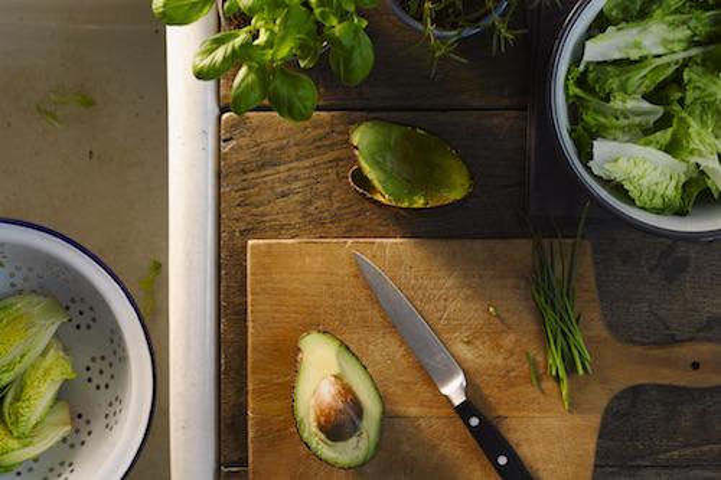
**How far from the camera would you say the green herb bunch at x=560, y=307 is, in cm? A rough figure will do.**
123 cm

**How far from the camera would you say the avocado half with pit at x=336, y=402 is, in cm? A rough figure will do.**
120 cm

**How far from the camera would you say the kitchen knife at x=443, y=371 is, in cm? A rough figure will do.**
123 cm

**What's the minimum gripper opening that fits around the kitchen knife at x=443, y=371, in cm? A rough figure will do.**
2 cm

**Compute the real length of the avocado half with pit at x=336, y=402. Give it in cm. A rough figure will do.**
11 cm

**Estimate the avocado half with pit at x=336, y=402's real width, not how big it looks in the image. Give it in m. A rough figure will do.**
0.07 m

